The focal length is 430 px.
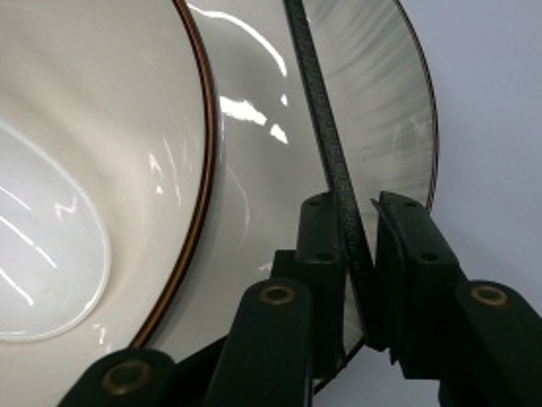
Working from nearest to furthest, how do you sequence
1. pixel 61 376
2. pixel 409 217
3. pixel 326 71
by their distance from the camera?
pixel 409 217 → pixel 61 376 → pixel 326 71

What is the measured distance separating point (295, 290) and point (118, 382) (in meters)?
0.029

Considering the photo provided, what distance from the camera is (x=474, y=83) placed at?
15.3 centimetres

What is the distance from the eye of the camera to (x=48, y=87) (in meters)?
0.127

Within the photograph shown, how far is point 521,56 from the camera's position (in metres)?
0.155

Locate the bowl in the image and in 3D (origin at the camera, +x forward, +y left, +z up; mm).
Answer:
(54, 95), at (128, 60, 30)

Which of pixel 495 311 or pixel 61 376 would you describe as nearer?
pixel 495 311

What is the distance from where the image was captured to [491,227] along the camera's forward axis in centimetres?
14.1

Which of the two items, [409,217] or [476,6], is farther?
[476,6]

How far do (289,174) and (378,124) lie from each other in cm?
3.3

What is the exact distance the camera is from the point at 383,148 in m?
0.138

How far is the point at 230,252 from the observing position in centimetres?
13.3

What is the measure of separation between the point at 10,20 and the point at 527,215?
16.6cm

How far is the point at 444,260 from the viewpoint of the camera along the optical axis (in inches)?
2.79

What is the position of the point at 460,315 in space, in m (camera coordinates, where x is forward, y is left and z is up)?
(0.064, -0.030, -0.018)

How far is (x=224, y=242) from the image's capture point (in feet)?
0.436

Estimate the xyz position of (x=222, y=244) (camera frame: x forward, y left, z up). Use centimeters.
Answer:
(13.3, 1.4, -1.3)
